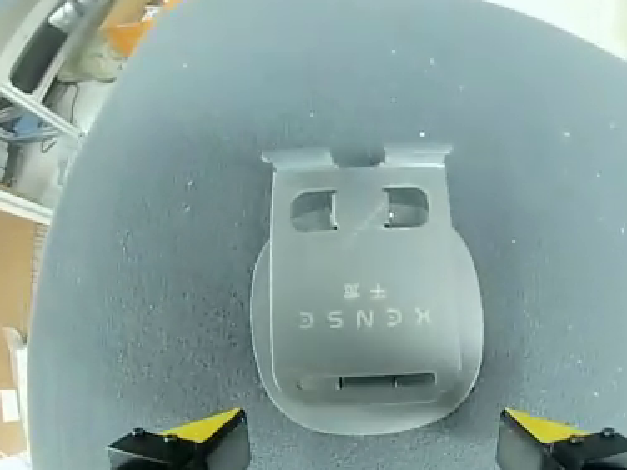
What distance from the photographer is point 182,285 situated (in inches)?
5.47

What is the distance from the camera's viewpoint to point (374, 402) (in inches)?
4.20

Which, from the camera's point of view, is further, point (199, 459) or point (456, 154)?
point (456, 154)

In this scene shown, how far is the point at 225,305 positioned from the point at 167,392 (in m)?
0.047

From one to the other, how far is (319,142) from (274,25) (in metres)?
0.087

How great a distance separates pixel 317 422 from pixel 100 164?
17.0 centimetres

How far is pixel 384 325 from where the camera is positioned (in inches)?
4.02

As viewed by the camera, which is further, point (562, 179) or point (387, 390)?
point (562, 179)

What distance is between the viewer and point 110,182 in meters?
0.161

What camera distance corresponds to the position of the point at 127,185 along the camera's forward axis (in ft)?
0.519

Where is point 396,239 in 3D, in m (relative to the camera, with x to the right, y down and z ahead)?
(0.026, 0.001, 0.110)

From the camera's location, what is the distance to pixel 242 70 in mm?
162

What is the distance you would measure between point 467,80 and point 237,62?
0.371 ft

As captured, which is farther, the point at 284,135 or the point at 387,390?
the point at 284,135

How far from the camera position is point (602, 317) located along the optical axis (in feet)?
0.347

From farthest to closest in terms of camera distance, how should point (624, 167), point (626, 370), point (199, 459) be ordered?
point (624, 167), point (626, 370), point (199, 459)

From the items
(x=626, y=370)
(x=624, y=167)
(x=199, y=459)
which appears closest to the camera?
(x=199, y=459)

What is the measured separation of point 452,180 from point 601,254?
2.90 inches

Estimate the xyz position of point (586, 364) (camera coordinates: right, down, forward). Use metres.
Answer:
(0.109, 0.049, 0.103)

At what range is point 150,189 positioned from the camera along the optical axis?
0.506 feet

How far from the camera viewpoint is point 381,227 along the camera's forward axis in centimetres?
11.2

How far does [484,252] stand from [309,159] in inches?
2.90

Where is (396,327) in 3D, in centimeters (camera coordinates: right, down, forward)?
(2.5, 2.8, 10.1)
